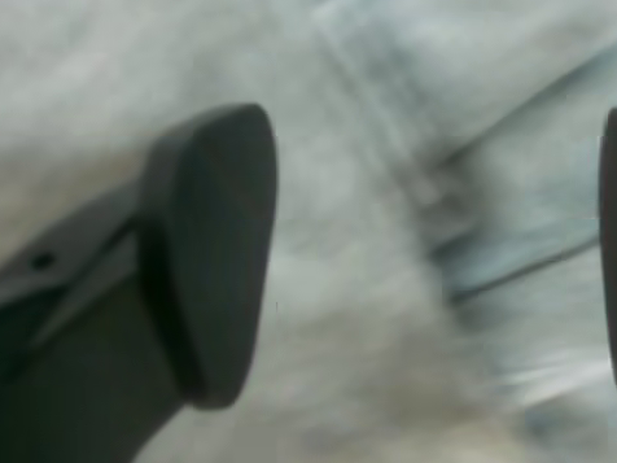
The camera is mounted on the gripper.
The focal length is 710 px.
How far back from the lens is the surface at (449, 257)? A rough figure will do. 16 centimetres
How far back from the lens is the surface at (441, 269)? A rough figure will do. 17 centimetres
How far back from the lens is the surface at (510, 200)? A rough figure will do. 15 centimetres
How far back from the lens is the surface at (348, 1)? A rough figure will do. 16 centimetres
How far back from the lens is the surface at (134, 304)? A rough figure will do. 9 centimetres
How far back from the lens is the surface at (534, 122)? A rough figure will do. 15 centimetres
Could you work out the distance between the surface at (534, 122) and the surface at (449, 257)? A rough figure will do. 4 centimetres
